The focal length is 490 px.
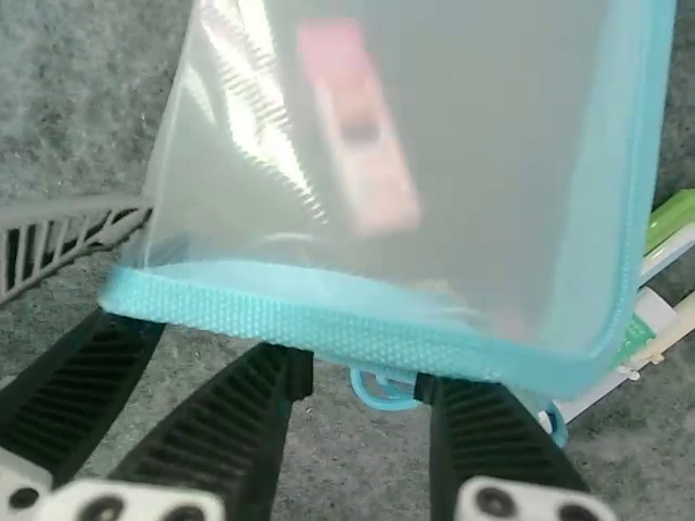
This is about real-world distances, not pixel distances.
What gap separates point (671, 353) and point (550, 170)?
14.1 cm

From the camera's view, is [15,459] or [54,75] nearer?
[15,459]

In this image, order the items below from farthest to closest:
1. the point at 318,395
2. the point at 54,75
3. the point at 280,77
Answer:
1. the point at 318,395
2. the point at 54,75
3. the point at 280,77

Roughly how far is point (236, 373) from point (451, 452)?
0.153 feet

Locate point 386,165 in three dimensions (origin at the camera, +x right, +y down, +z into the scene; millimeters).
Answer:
(9, -30, 155)

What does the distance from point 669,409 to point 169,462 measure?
254 mm

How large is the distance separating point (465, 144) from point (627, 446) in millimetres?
195

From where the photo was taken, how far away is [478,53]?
0.161 meters

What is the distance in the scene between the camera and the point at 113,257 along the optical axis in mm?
221

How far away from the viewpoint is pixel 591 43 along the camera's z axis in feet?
0.533

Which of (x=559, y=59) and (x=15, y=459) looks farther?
(x=559, y=59)

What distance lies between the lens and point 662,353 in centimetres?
23.6

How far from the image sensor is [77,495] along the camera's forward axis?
7.0 cm

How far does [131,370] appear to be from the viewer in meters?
0.125

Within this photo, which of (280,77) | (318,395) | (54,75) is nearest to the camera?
(280,77)

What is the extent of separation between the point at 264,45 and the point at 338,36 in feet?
0.078

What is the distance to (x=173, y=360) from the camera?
0.780 feet

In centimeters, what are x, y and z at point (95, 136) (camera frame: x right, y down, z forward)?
(-10.8, -5.1, 20.1)

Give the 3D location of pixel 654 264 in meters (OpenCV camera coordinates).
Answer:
(0.128, 0.001, 0.212)

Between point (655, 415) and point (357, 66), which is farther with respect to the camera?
point (655, 415)

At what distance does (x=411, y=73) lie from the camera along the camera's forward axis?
159 mm

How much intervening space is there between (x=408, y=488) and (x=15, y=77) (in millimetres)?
262

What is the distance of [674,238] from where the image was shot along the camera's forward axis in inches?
8.31
